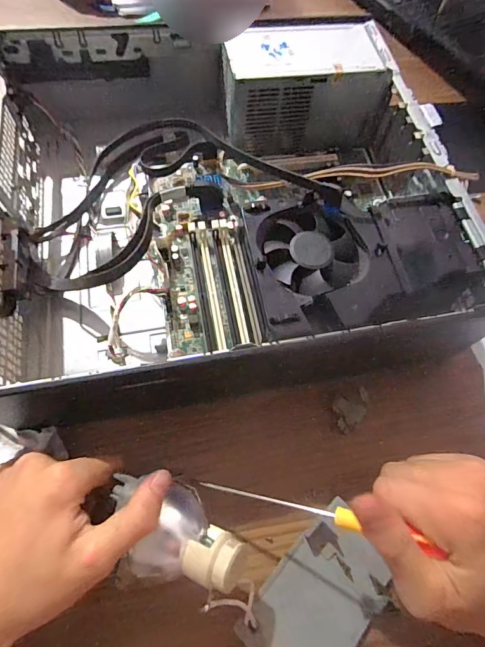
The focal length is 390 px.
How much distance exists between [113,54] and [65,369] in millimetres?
308

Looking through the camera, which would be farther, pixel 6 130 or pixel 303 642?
pixel 6 130

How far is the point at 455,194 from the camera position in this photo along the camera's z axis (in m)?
0.305

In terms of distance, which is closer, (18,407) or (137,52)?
(18,407)

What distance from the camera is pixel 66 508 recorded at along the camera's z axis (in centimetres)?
21.7

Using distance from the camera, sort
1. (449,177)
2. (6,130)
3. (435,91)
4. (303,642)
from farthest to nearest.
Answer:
(435,91)
(6,130)
(449,177)
(303,642)

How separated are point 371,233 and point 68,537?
288mm

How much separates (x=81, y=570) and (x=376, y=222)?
307 millimetres

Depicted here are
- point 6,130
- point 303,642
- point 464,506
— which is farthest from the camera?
point 6,130

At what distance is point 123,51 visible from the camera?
377 millimetres

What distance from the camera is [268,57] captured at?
35.8 cm

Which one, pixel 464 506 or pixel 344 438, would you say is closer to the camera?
pixel 464 506

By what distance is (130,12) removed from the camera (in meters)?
0.542

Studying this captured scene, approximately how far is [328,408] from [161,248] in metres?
0.201

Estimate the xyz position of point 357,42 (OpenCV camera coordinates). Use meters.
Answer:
(0.113, -0.278, 0.376)

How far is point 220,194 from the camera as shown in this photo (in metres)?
0.391

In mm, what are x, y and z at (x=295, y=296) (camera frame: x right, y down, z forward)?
(38, -21, 286)

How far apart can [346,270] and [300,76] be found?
20.1 centimetres

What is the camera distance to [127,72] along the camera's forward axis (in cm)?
38.8

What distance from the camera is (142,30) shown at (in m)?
0.370

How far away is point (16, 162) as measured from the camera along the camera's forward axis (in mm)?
369

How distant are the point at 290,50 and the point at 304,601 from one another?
0.461 meters

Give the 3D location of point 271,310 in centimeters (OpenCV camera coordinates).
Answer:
(2.1, -1.0, 27.6)
